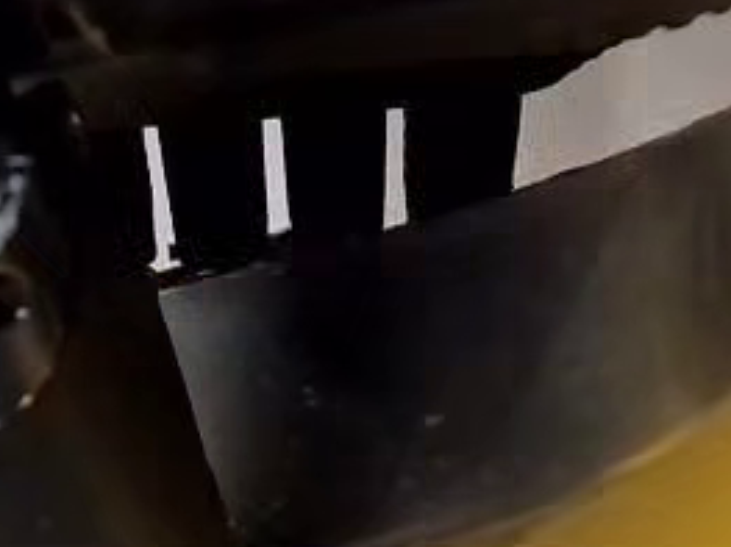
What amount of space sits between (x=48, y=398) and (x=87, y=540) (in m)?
0.01

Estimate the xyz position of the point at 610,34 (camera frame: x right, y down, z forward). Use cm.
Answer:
(1.8, -1.8, 7.0)

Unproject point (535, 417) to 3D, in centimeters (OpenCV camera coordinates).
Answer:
(1.8, 1.6, 9.2)

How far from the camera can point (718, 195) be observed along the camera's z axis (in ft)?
0.36

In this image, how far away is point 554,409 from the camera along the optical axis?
93 millimetres

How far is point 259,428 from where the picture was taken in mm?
89

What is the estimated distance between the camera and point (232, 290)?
0.09 metres

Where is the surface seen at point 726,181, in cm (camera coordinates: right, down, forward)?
(4.3, -1.1, 11.1)

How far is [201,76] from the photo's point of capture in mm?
62

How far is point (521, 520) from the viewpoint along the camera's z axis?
9.2 centimetres

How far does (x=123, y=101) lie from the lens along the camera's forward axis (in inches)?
2.52

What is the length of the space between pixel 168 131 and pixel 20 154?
3.08 inches

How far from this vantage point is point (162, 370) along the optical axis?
62 millimetres

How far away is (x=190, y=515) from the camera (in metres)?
0.06

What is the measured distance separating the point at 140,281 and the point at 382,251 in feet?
0.11
